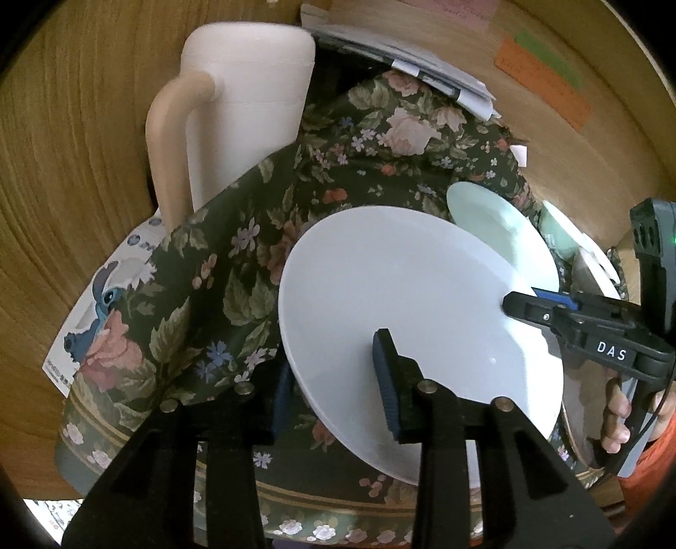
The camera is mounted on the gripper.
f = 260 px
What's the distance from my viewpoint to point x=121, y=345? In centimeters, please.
Roughly 7.3 centimeters.
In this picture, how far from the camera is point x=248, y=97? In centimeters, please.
The camera is 10.3 centimeters from point x=248, y=97.
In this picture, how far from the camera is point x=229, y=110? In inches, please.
Somewhere near 4.2 inches.
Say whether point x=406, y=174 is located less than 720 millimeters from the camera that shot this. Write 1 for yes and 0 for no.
1
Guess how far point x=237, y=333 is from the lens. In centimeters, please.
The depth is 14.7 centimeters.
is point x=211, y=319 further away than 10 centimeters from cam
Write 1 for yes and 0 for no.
1
